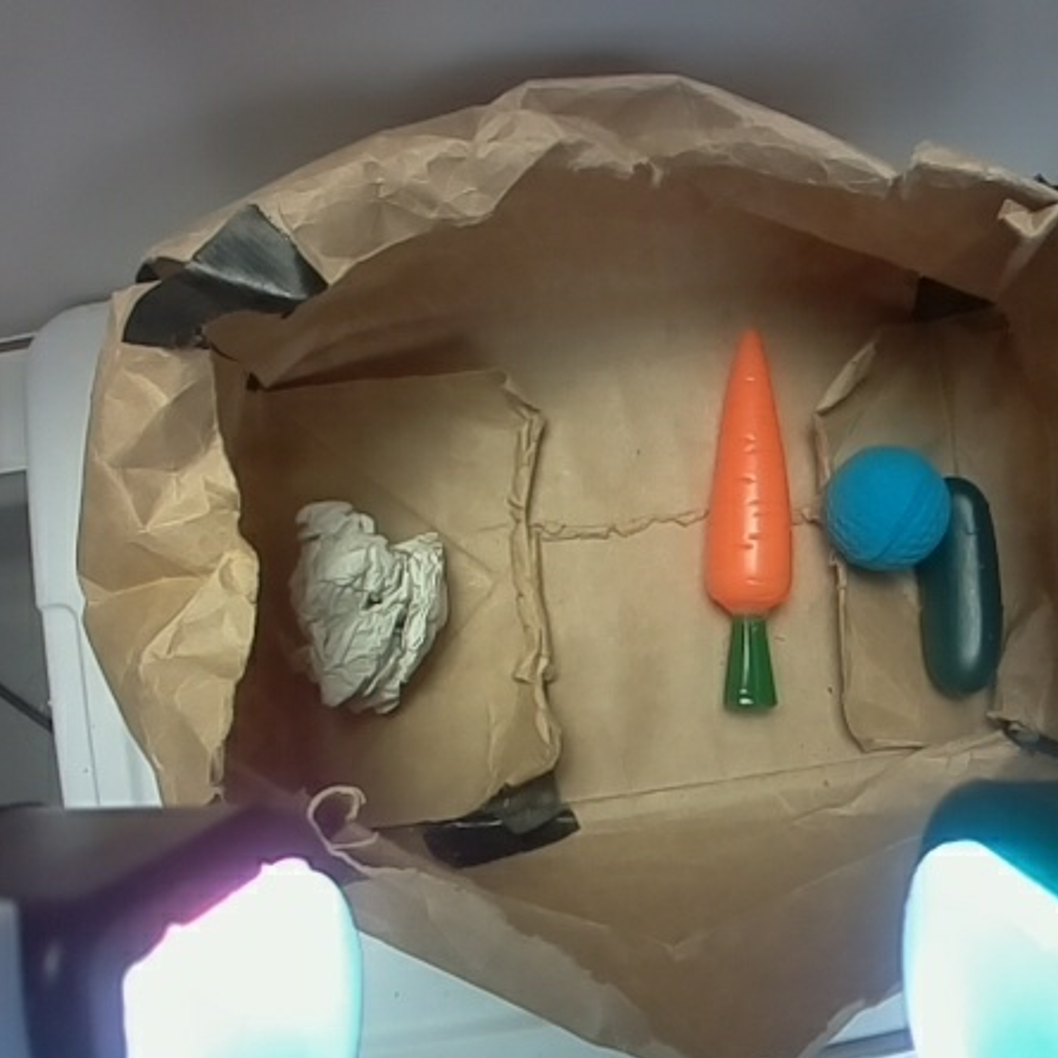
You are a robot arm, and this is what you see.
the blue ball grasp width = 3.7 cm.
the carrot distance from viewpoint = 24.7 cm.
